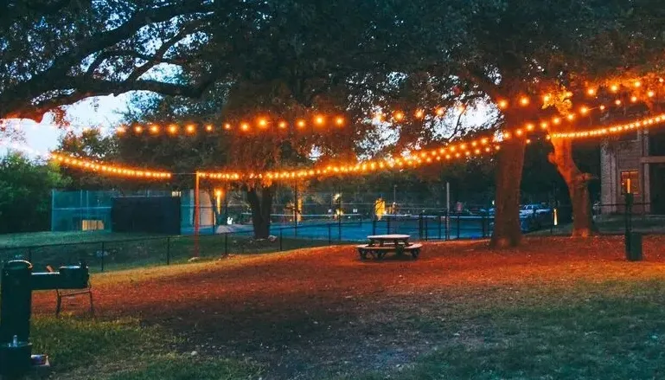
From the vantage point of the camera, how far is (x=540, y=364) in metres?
5.88

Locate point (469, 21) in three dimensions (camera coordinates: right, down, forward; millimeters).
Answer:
(2364, -2918, 11039)

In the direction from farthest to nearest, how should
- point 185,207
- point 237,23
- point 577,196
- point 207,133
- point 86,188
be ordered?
point 86,188 > point 185,207 > point 207,133 > point 577,196 > point 237,23

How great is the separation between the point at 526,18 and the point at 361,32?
487 cm

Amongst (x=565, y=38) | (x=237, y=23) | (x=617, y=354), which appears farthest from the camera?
(x=565, y=38)

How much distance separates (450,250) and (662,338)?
13.0m

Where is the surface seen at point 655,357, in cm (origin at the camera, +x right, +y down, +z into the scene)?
(301, 156, 593)

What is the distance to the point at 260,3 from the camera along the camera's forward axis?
9.31 metres

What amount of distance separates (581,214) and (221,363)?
721 inches

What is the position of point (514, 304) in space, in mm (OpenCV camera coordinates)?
(2537, 1595, 8914)

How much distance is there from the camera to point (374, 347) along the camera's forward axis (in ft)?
22.9

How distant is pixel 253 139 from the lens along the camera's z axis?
864 inches

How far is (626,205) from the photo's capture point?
14.1m

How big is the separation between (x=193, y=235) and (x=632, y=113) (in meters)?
21.9

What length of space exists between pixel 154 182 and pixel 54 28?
92.5ft

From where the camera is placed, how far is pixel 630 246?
14070 millimetres

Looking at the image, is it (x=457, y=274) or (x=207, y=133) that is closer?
(x=457, y=274)

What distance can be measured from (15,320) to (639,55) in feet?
44.1

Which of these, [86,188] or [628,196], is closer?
[628,196]

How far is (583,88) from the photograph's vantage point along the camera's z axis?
57.7 ft

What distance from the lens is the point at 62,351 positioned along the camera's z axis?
7.14 m

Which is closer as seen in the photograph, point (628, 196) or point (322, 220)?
point (628, 196)

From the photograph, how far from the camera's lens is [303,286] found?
12.5 metres
